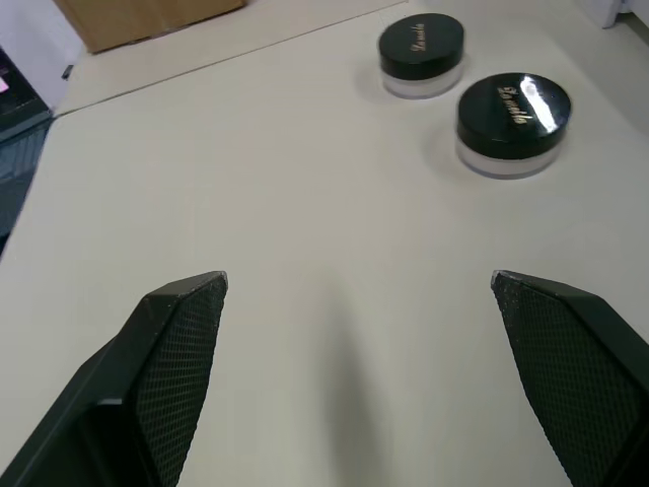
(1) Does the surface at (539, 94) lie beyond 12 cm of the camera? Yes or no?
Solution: Yes.
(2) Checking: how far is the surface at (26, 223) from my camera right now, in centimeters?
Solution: Around 28.1 cm.
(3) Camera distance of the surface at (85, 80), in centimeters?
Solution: Around 39.3 cm.
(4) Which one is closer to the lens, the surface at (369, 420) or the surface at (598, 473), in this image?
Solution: The surface at (598, 473).
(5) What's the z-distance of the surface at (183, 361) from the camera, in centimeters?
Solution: Around 7.1 cm.
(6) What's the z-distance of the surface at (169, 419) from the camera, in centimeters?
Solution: Around 6.5 cm.
